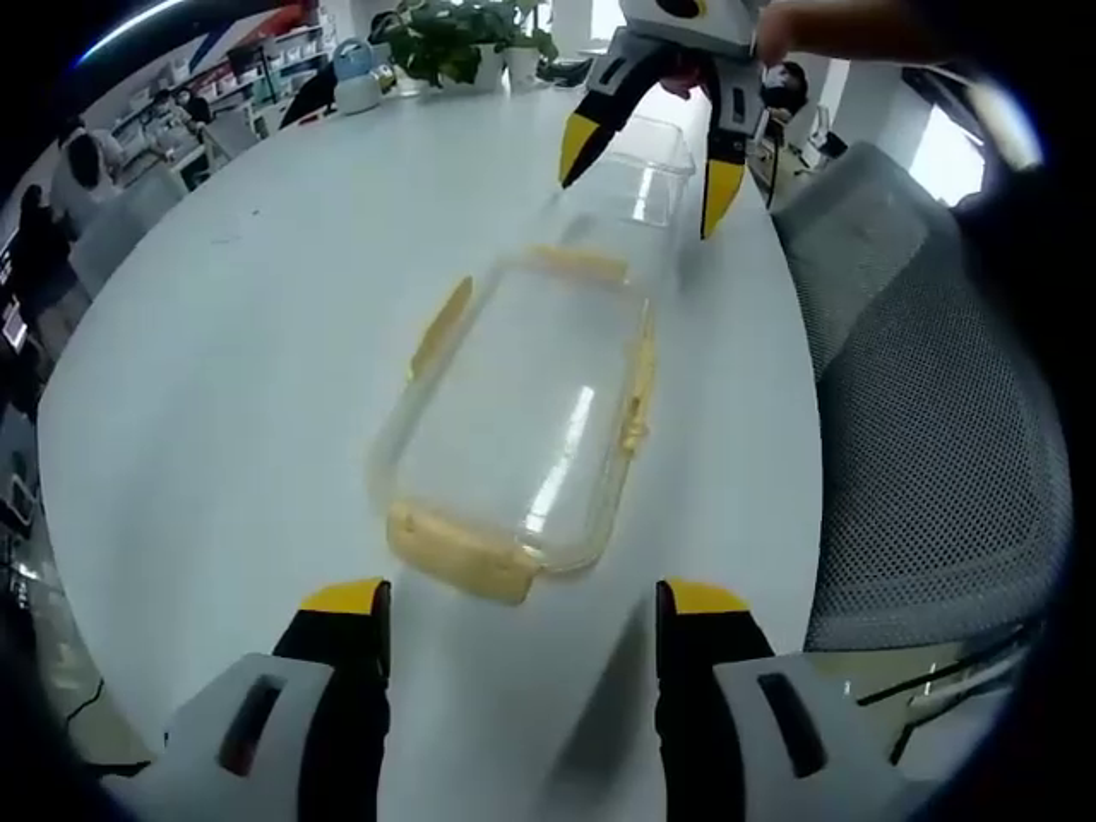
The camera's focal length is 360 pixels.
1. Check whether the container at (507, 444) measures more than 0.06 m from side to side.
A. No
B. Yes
B. Yes
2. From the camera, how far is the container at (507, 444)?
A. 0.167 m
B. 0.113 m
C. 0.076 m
A. 0.167 m
